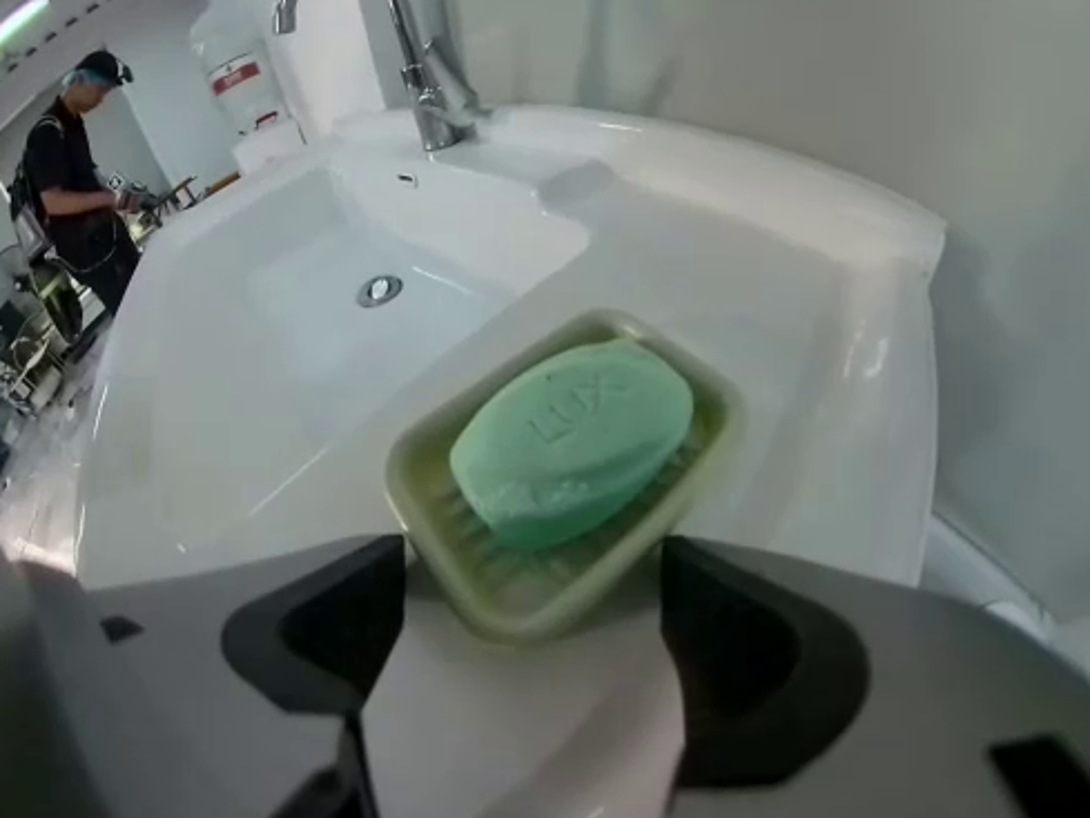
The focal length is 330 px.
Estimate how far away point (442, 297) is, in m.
0.397
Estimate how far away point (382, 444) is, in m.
0.138
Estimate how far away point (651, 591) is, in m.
0.093
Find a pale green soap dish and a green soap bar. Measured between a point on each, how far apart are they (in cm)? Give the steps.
Pale green soap dish: at (507, 591), depth ≈ 9.5 cm
Green soap bar: at (587, 426), depth ≈ 10.7 cm
Offset in the image plane ≈ 5.7 cm
Depth offset = 10.7 − 9.5 = 1.2 cm
Distance = √(offset in the image plane² + depth offset²) = √(5.7² + 1.2²) = 5.8 cm
